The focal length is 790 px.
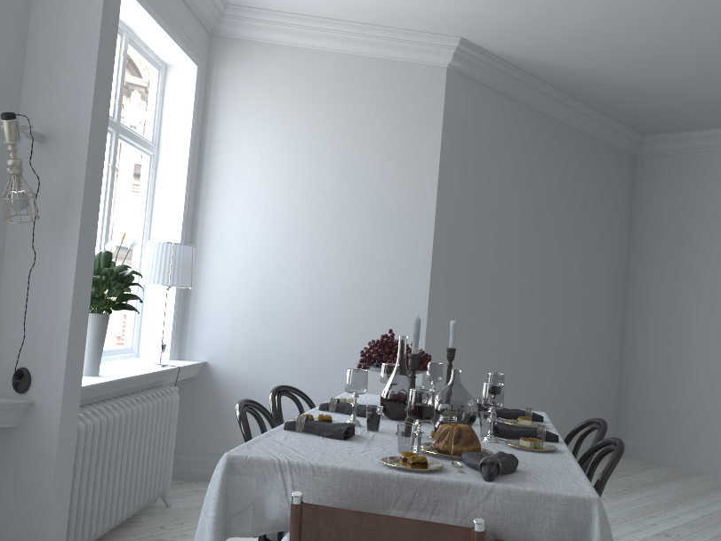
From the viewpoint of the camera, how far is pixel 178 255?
15.6 ft

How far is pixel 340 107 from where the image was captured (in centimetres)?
579

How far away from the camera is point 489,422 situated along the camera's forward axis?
2917 millimetres

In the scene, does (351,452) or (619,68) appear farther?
(619,68)

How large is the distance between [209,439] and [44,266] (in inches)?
109

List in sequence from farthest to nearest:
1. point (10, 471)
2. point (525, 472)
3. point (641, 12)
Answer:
point (641, 12) → point (10, 471) → point (525, 472)

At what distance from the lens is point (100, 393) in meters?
3.86

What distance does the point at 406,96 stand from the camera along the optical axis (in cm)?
587

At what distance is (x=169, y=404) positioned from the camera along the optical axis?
4629 mm

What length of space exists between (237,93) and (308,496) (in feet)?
13.2

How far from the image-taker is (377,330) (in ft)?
18.9

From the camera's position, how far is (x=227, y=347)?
558cm

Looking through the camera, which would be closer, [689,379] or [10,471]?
[10,471]

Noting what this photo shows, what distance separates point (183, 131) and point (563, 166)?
3606 mm

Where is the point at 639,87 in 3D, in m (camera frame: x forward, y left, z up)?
(6.66, -2.35, 1.54)

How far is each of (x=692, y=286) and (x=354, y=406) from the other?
233 inches

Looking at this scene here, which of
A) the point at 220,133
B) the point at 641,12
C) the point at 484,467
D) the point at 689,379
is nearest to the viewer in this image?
the point at 484,467

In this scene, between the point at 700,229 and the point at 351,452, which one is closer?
the point at 351,452

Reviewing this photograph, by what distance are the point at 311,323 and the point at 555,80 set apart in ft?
9.75

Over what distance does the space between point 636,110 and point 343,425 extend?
5.71 m

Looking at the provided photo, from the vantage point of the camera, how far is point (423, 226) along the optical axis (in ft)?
19.2

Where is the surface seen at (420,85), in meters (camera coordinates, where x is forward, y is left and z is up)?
(5.89, -0.44, 1.38)

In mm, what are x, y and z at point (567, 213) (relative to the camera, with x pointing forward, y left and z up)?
(7377, -1935, 536)
